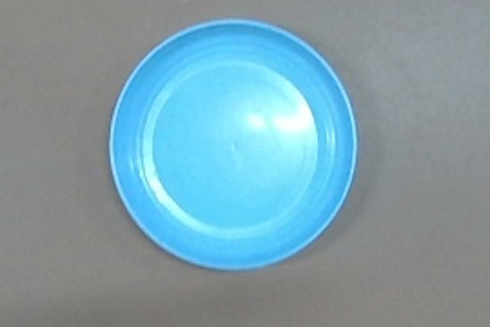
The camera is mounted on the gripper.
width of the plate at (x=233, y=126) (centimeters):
19.6
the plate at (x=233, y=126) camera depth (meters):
0.571
